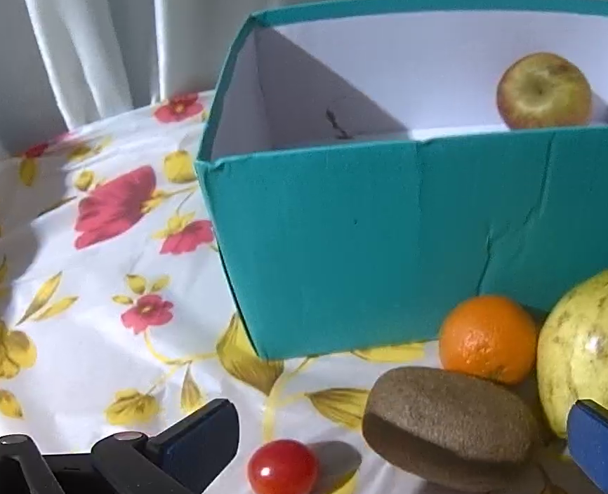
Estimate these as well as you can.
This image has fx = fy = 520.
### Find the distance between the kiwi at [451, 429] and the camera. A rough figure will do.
It's roughly 17cm from the lens.

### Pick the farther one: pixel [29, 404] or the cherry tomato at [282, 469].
Pixel [29, 404] is deeper.

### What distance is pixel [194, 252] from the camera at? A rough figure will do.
About 32cm.

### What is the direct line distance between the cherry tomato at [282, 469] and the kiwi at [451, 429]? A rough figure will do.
~6cm

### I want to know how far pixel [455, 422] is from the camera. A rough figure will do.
Approximately 17cm.

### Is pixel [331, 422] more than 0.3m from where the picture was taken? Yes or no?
no

